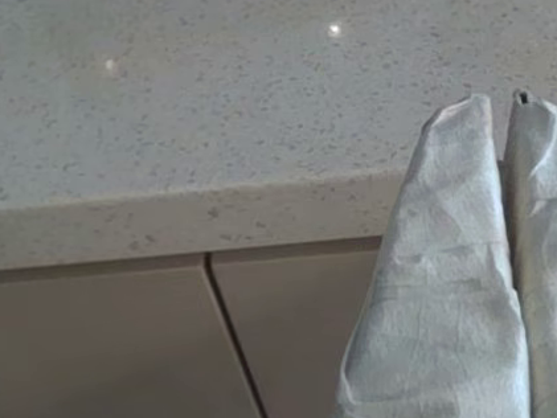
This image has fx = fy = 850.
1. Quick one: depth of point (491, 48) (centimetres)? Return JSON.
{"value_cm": 37.7}
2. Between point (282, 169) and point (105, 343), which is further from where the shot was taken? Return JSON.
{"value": "point (105, 343)"}
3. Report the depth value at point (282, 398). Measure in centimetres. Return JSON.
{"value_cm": 44.4}
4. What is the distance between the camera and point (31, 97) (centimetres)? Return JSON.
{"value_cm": 40.8}
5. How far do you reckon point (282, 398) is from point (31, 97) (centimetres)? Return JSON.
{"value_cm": 19.0}
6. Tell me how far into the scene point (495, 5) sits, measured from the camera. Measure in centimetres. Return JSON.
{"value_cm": 39.8}
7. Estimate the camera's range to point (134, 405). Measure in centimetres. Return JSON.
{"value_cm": 44.7}
